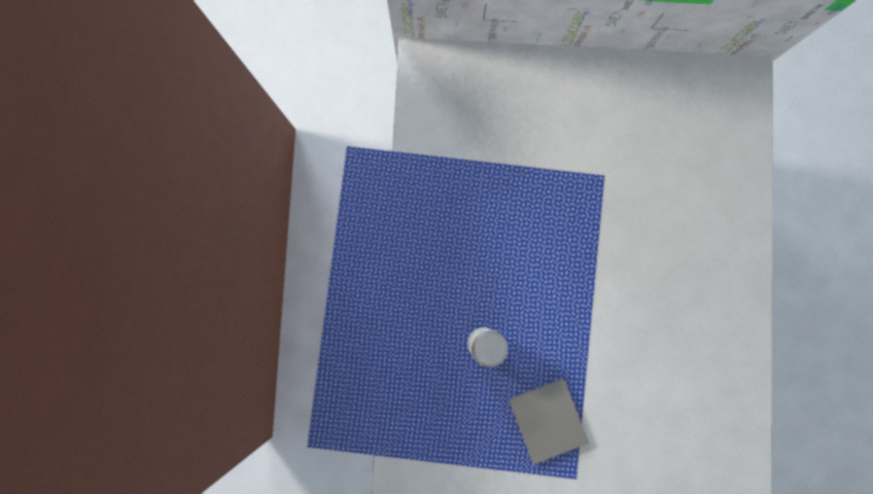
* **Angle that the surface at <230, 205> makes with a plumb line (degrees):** 0
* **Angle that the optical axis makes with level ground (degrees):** 85
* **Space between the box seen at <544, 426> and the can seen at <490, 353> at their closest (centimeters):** 7
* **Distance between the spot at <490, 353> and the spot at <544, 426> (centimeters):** 19
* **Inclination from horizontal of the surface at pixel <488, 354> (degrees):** 0
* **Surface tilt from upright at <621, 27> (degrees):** 0
